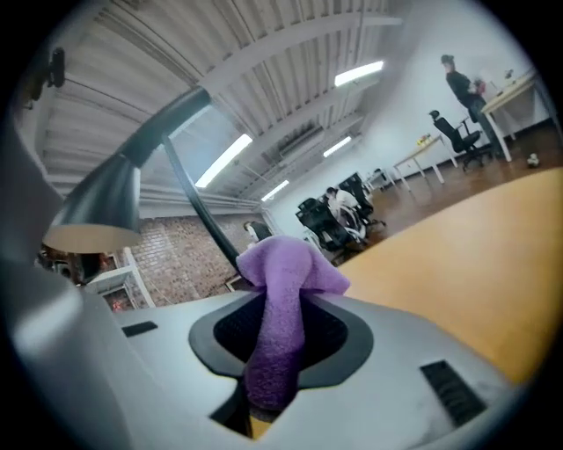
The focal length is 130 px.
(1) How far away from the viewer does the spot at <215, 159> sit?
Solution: Approximately 2.39 metres.
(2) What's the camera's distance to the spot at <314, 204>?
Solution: Estimated at 1.65 metres.
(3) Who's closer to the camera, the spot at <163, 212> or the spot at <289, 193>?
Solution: Should be the spot at <163, 212>.
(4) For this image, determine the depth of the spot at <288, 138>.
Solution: It's roughly 3.06 metres from the lens.
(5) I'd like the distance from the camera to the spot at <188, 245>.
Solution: 2.12 metres or so.
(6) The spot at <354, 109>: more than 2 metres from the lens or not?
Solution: Yep.
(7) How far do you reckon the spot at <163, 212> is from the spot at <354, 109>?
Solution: Somewhere around 5.53 metres.
